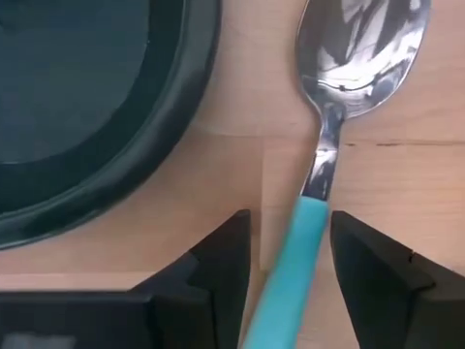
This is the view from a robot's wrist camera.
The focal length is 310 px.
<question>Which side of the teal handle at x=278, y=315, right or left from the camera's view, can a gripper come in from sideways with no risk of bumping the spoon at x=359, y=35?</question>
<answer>left</answer>
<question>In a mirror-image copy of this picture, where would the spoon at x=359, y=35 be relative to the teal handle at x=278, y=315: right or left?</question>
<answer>left</answer>
